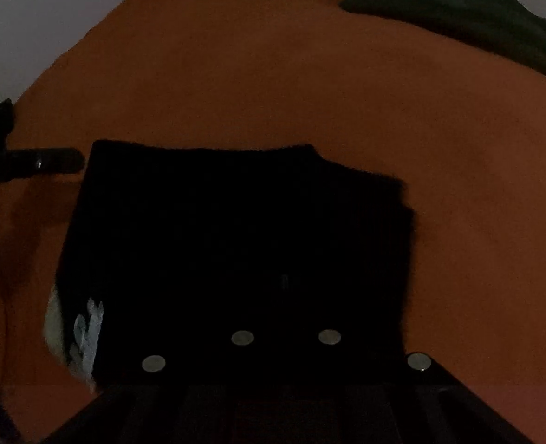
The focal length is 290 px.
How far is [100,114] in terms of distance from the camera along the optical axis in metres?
0.36

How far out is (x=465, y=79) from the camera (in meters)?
0.29

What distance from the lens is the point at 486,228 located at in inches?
8.42

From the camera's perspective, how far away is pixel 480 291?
19.2 centimetres

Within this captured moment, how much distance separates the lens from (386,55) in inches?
12.85

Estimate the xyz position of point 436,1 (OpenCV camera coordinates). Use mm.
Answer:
(311, -419, 359)

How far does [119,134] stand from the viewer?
1.070 feet

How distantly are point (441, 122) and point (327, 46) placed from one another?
195 mm

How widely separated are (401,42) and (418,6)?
0.16m

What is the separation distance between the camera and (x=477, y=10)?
327mm

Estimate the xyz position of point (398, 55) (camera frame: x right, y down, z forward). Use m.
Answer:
(0.175, -0.232, 0.325)

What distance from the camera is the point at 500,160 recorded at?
0.24 metres

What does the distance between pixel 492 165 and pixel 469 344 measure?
0.19 metres

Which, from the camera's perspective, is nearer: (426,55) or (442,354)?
(442,354)

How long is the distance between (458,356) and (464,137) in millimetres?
228

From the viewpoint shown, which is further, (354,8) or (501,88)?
(354,8)

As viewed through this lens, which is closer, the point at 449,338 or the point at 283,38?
the point at 449,338

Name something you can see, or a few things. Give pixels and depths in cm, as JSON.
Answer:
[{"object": "dark green folded cloth", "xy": [471, 16], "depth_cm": 33.4}]
